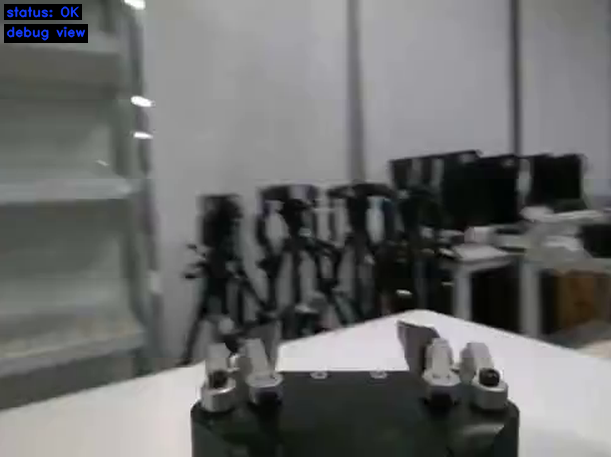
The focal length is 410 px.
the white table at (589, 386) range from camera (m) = 0.47
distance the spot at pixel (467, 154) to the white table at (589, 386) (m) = 1.32
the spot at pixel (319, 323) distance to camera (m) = 1.46
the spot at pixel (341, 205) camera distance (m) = 1.63
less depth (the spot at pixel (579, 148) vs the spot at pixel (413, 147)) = spot at pixel (413, 147)
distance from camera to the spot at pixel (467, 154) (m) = 1.66
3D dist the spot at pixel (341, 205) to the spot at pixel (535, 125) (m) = 1.79
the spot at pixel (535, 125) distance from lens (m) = 2.63
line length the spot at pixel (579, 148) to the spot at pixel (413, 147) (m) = 1.58
